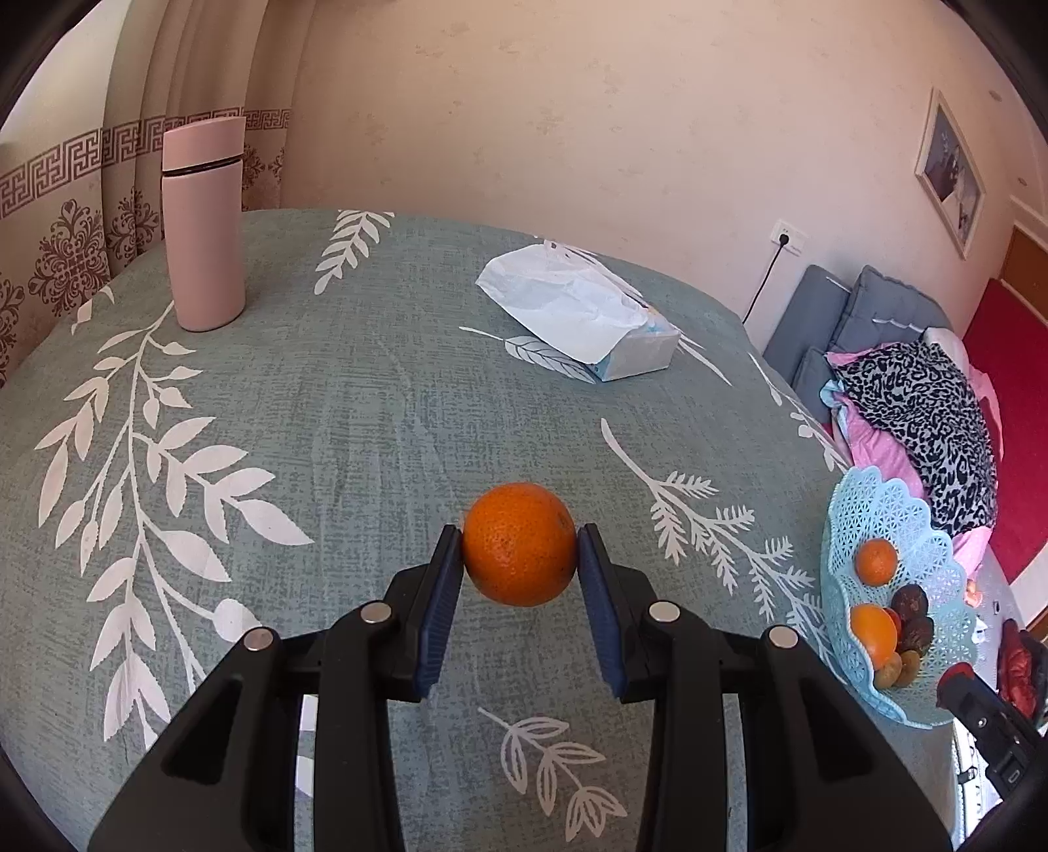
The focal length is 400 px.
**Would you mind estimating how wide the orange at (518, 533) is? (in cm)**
My estimate is 3.2 cm.

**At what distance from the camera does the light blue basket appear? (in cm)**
Approximately 23.5 cm.

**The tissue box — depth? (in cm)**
It's 30.6 cm away.

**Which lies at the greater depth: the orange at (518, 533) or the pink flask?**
The pink flask lies farther out.

